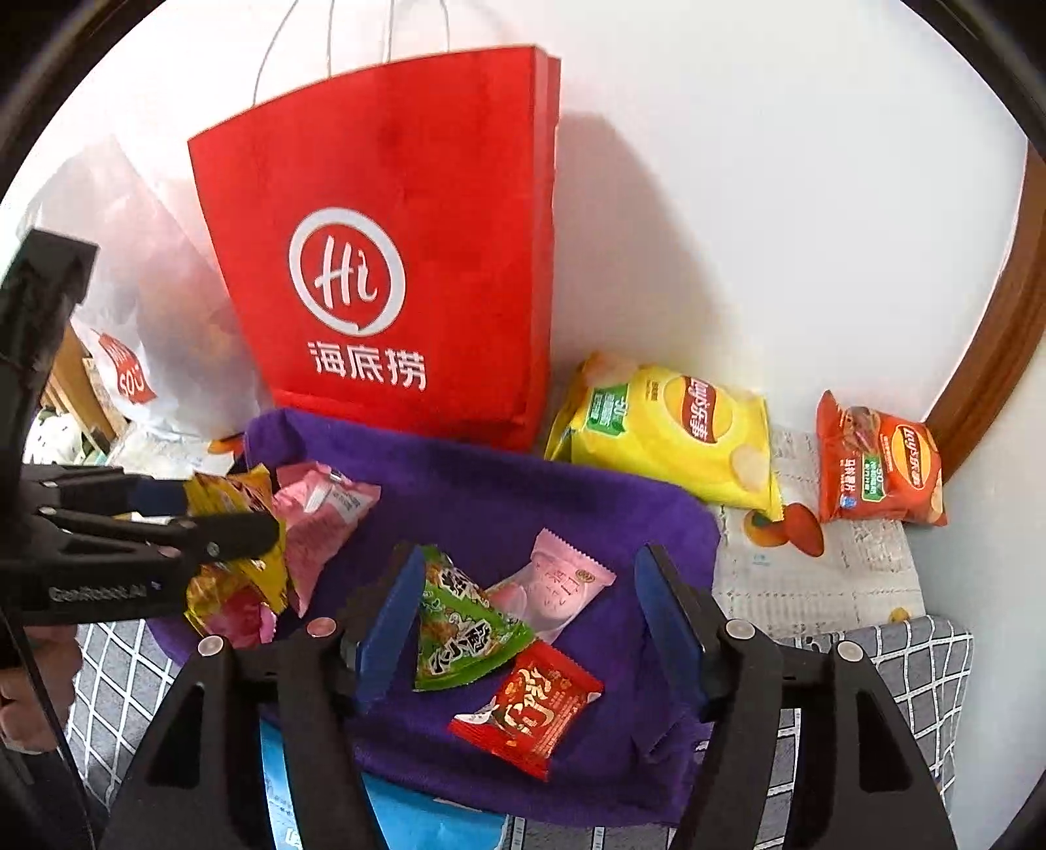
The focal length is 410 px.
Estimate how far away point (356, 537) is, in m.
0.250
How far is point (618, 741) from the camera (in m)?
0.166
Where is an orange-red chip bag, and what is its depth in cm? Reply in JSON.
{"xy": [877, 464], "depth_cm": 26.2}
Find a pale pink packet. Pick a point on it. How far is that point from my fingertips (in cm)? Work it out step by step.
Where the fingertips would meet: pixel (533, 556), depth: about 12.9 cm
Pale pink packet: pixel (561, 582), depth: about 22.2 cm
Ahead = object depth - fingertip depth = 22.2 - 12.9 = 9.3 cm
Right of the fingertips: about 1.7 cm
Down from the fingertips: about 4.2 cm
Total distance = sqrt(ahead^2 + right^2 + down^2) = sqrt(9.3^2 + 1.7^2 + 4.2^2) = 10.3 cm
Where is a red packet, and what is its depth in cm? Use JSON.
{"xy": [530, 705], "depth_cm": 16.7}
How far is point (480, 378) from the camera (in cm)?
23.4
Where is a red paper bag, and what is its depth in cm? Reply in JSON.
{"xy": [393, 261], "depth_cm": 18.8}
